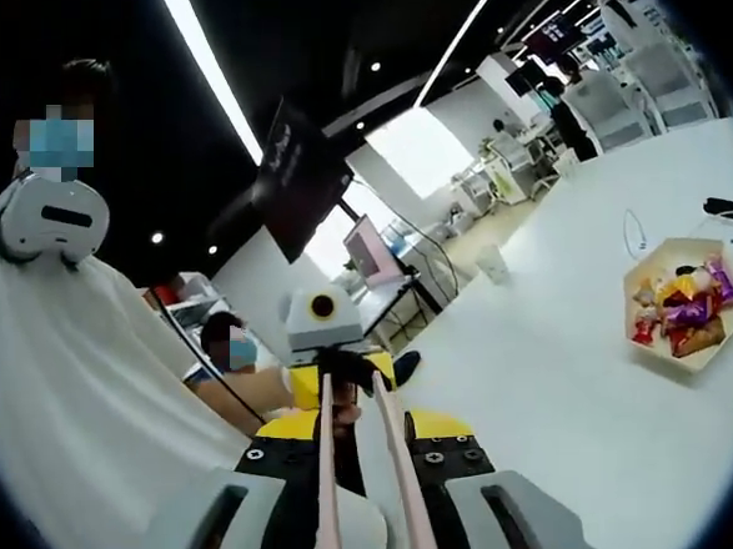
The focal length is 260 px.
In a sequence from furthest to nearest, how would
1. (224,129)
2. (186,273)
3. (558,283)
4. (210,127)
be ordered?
(186,273) > (224,129) > (210,127) > (558,283)

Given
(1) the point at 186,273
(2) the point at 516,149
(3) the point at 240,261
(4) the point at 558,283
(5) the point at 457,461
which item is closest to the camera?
(5) the point at 457,461

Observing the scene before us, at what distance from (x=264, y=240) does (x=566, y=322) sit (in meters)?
4.596

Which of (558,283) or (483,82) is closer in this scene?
(558,283)

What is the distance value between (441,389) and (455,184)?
461.8cm

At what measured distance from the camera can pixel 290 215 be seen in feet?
2.929

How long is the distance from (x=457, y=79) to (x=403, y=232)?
3.916m

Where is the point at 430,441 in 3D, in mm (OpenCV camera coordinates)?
(23, 58, 77)

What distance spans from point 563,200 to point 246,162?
11.273 ft

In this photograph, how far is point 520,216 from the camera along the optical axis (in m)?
2.986

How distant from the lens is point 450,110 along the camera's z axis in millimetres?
4744

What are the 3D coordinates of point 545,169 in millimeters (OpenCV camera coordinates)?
(2592, -1576, 2990)

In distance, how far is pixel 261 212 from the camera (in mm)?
1068

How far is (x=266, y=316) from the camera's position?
4293mm

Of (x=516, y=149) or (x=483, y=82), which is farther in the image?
(x=483, y=82)

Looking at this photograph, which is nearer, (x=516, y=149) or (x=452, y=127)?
(x=516, y=149)

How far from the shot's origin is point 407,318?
3.051 metres

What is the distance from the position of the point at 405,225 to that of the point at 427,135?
203.7 cm

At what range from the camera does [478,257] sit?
588 millimetres

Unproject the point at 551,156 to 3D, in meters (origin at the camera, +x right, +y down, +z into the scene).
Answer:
(2.767, -1.818, 2.970)

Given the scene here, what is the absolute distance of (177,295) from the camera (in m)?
2.572

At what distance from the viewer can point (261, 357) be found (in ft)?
9.985

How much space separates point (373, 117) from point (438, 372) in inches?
205.40
